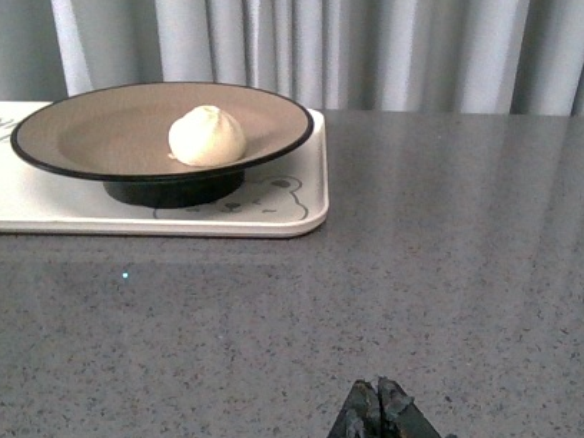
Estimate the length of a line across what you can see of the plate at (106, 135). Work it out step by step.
True size ≈ 20.3 cm
Opposite edges: (12, 145), (299, 145)
Size in the image = 299 - 12 = 287 px
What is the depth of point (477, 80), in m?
0.67
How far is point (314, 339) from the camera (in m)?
0.30
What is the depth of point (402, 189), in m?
0.48
